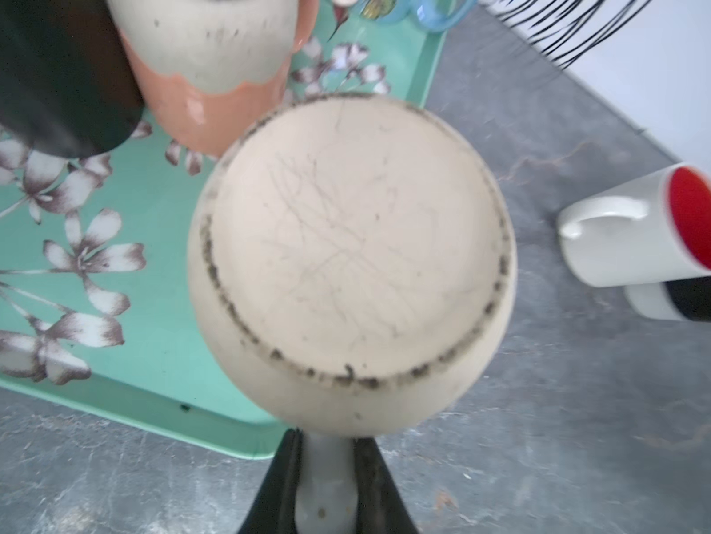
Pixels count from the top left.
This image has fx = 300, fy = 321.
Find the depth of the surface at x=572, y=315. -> 306 millimetres
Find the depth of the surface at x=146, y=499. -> 155 millimetres
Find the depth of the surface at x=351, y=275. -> 61 millimetres
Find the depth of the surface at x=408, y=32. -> 282 millimetres
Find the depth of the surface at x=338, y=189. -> 67 millimetres
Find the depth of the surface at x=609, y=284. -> 303 millimetres
